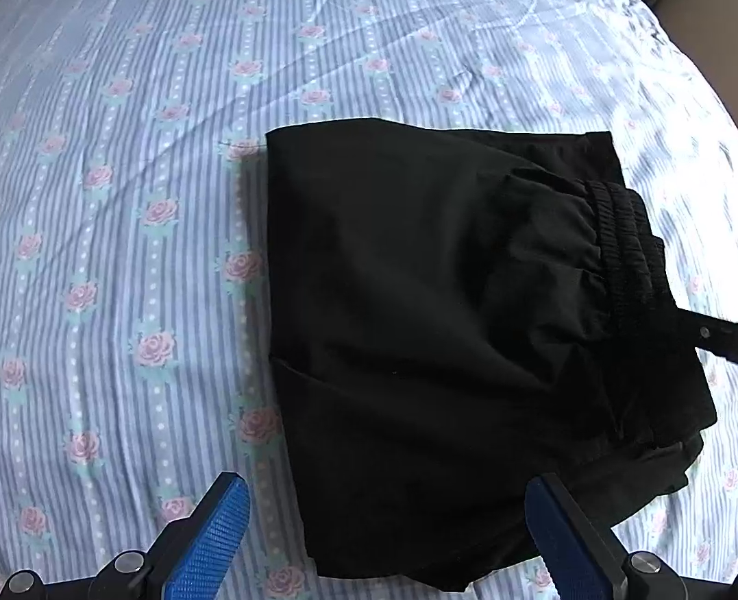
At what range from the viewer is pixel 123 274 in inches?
8.82

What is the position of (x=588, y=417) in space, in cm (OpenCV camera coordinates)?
(12.7, 6.4, 21.1)

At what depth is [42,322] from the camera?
206mm

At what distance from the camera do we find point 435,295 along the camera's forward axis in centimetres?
23.4

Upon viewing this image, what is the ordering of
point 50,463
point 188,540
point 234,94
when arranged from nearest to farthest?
point 188,540 < point 50,463 < point 234,94

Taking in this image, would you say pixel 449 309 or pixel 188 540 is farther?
pixel 449 309

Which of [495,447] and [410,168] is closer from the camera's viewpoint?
[495,447]

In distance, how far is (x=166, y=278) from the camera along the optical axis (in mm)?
227

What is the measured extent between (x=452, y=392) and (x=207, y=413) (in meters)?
0.131

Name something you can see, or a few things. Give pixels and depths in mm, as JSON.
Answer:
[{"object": "black pants", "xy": [447, 341], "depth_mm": 220}, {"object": "bed sheet", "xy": [84, 245], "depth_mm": 227}]

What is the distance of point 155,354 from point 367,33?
31.8cm

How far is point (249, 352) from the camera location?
0.220m

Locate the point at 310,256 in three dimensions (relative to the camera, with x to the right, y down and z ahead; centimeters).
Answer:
(-3.2, -2.5, 23.3)

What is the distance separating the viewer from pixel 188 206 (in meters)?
0.245

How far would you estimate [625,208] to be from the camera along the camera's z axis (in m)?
0.250

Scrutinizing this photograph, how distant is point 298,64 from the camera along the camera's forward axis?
30.2cm

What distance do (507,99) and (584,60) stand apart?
17.6 cm

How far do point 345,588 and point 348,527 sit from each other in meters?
0.043
